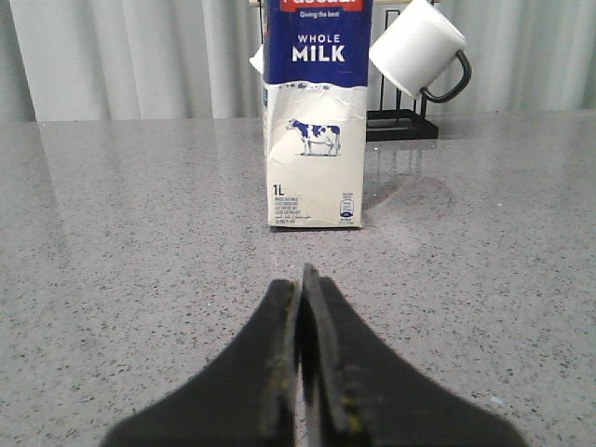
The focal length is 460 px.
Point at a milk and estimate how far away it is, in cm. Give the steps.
Location: (318, 42)
Endpoints: (264, 112), (365, 114)
Size in the image = sqrt((365 - 264)**2 + (114 - 112)**2) = 101 px
Actual size ~ 7.1 cm
Distance from the camera = focal length * actual size / size in the image = 460 * 7.1 / 101 = 32.3 cm
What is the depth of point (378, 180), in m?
0.462
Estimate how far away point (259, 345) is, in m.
0.082
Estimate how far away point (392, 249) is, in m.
0.327
